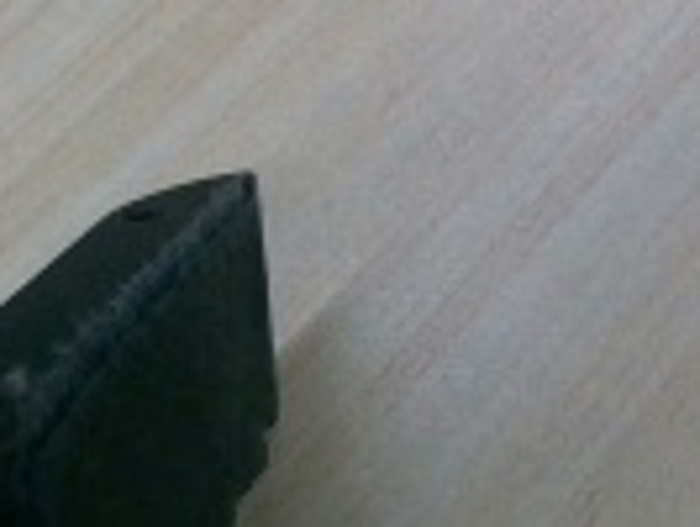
**Quick one: depth of point 428,71? Roughly is fine.**
I'd estimate 5 inches.

**what depth is point 523,471 at
Roughly is fine.**
Estimated at 4 inches.

**How much distance separates the camera from point 392,266? Roughly is fine.**
Depth: 4 inches.

**Say the depth of point 386,503. Roughly is fine.**
4 inches or so.

**Need depth of point 650,487 from the camera. Roughly is fine.**
Close to 4 inches.

**dist point 386,503 to point 428,71? Roughly is fine.**
Straight line: 2 inches.

